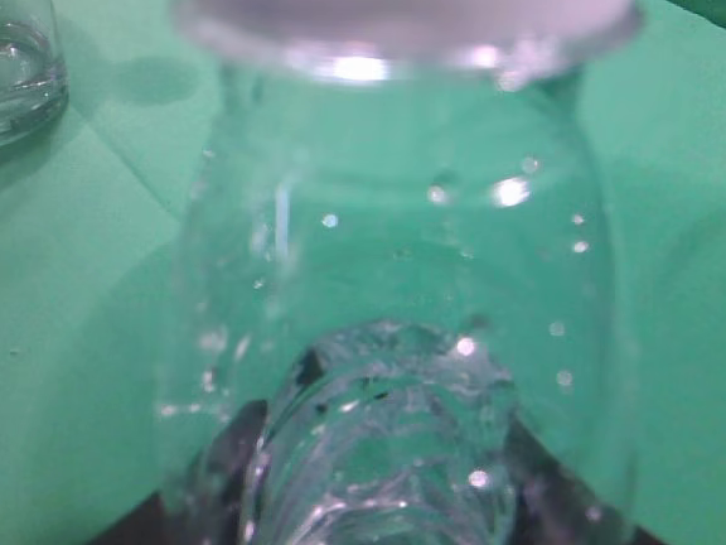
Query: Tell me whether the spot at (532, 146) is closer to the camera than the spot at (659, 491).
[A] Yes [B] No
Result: B
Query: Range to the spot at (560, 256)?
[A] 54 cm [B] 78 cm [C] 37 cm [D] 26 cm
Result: D
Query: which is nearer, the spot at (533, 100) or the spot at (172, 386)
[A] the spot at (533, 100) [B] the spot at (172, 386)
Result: B
